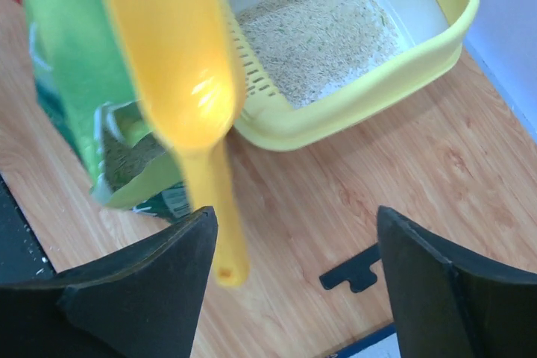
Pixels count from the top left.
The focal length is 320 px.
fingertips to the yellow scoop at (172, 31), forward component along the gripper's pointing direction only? Roughly 6.9 cm ahead of the tips.
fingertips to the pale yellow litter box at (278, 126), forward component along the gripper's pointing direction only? Roughly 19.6 cm ahead of the tips.
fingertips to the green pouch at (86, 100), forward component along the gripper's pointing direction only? Roughly 9.8 cm ahead of the tips.
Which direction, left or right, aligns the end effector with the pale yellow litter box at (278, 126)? I'm going with left.
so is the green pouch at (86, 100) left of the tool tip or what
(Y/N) Y
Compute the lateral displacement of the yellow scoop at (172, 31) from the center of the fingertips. About 5.3 cm left, I think.
